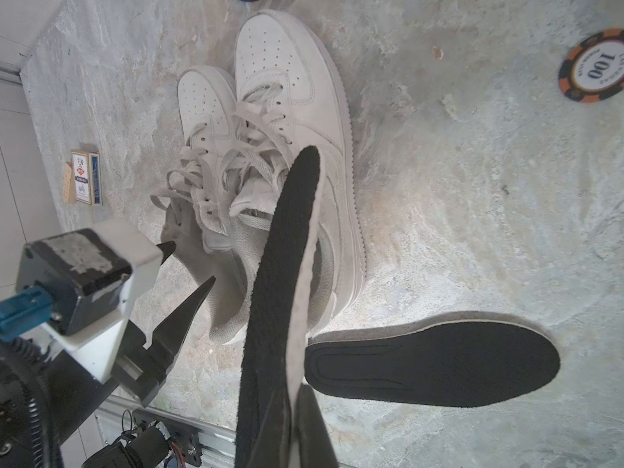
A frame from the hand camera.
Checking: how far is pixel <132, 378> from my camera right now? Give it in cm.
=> 17.0 centimeters.
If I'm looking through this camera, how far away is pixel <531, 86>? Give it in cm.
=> 21.8 centimeters.
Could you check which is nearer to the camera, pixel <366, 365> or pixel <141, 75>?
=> Pixel <366, 365>.
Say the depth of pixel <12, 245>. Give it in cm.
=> 54.7 centimeters.
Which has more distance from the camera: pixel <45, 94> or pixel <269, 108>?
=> Pixel <45, 94>.
